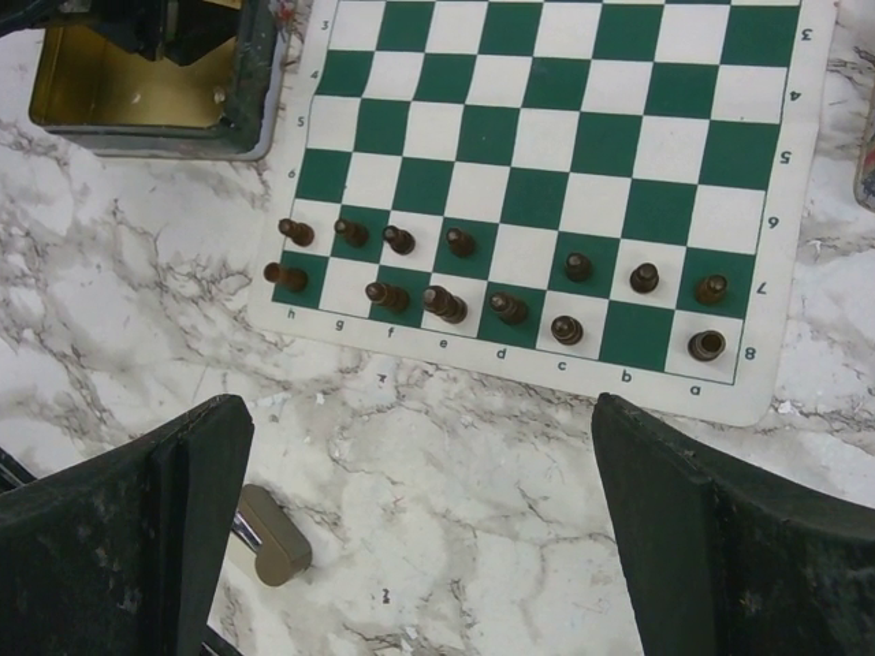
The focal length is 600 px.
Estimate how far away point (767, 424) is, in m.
0.32
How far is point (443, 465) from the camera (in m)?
0.37
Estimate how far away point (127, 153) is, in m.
0.45
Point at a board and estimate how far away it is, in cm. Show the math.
Pixel: (595, 129)
Endpoints: (277, 129), (800, 215)
Apparent size = √((800 − 277)² + (215 − 129)²) = 530 px
True size ≈ 34.1 cm
Distance = focal length × true size ÷ apparent size = 600 × 34.1 ÷ 530 = 38.6 cm
